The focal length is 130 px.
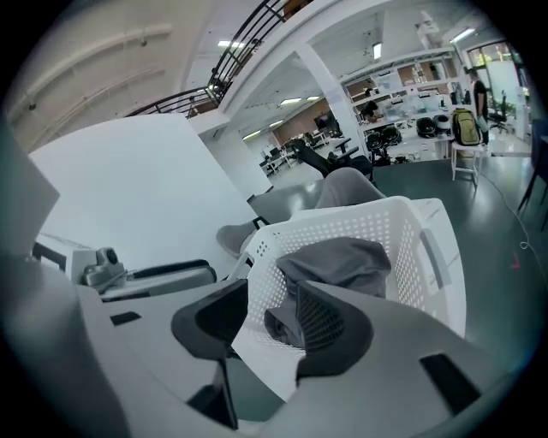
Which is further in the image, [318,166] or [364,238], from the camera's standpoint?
[318,166]

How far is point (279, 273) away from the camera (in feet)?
1.228

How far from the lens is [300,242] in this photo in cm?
33.9

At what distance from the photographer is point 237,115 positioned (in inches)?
118.22

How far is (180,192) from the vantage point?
0.999 meters

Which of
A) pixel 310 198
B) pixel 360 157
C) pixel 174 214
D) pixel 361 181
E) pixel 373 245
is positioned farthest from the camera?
pixel 310 198

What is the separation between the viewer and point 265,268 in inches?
13.54

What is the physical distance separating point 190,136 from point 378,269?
5.536 ft

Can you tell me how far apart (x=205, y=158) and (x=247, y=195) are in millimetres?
3374

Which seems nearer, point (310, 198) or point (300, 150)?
point (300, 150)

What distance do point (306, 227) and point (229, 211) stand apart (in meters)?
1.166

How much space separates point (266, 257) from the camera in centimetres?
35.6

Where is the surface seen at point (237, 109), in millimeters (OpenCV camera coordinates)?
(-893, -2635, 2564)

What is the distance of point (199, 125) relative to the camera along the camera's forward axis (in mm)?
2471

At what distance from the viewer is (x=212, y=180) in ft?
4.073

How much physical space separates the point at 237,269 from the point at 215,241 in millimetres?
1012

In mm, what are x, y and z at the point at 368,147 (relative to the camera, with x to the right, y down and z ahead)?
(1586, -1179, 1736)
